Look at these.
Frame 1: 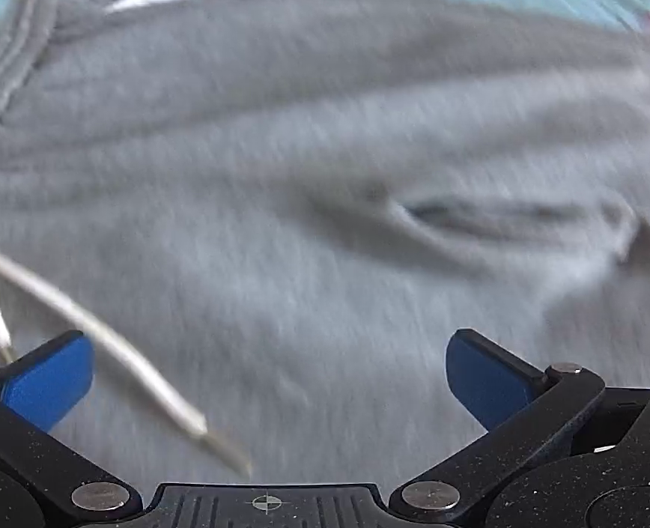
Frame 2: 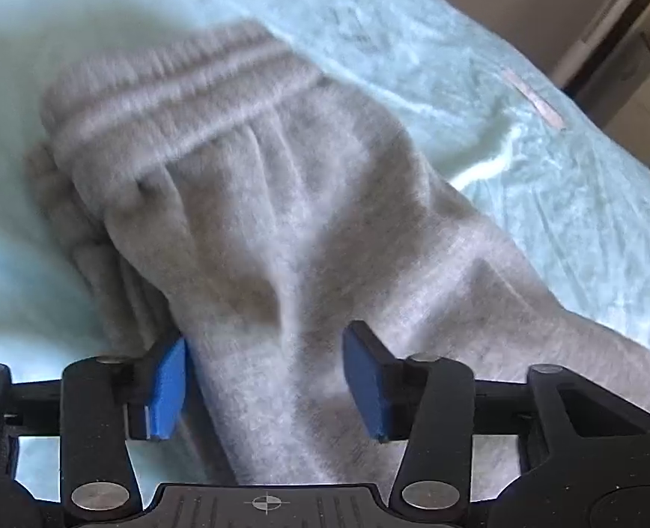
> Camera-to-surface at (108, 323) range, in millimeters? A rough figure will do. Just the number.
179
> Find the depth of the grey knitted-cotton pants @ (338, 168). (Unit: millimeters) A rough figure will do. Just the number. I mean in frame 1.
289
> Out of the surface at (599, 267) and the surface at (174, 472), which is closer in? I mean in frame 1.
surface at (174, 472)
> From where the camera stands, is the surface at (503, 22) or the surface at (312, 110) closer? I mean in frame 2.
surface at (312, 110)
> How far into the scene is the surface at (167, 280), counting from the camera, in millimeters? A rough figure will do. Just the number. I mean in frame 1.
251
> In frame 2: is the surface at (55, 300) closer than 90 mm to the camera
no
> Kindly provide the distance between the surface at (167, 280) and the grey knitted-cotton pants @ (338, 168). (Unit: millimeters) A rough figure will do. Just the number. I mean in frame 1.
104
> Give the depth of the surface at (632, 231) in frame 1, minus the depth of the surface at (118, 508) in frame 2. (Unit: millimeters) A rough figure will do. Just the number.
211
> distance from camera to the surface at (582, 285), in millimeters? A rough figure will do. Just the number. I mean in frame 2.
369
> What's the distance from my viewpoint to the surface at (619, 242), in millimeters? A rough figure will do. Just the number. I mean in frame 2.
438
